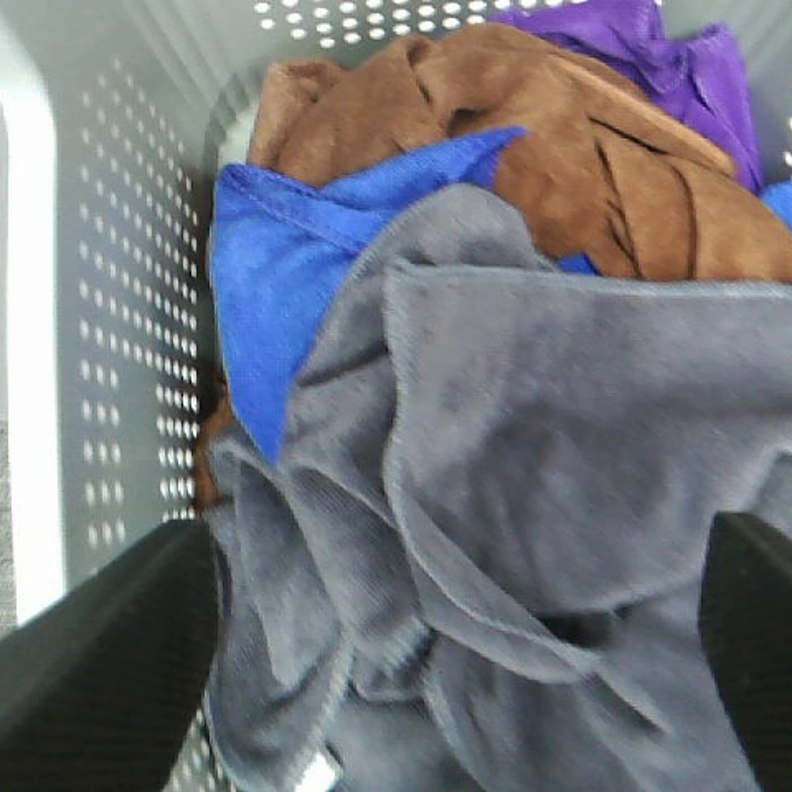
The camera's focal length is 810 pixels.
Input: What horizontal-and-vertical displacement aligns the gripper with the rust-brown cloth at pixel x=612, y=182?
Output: Right: 6.0 centimeters / up: 2.7 centimeters.
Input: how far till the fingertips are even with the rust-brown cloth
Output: About 20.3 centimeters.
